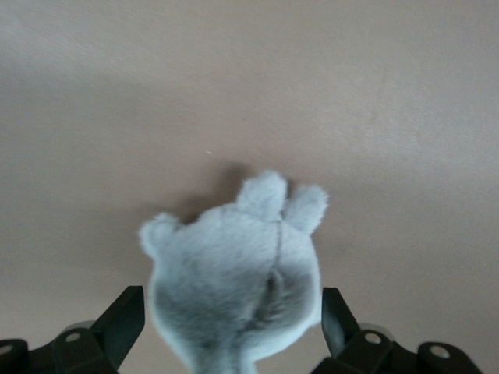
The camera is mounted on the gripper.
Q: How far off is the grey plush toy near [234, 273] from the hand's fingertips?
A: Approximately 1.3 in.
